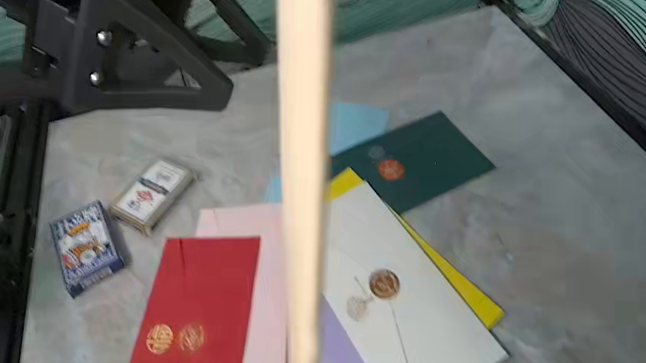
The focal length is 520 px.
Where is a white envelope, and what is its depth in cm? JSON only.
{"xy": [421, 338], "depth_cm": 46.3}
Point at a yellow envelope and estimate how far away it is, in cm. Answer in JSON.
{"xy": [344, 182], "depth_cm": 59.1}
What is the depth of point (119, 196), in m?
0.601
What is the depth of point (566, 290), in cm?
47.5
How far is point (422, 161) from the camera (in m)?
0.601
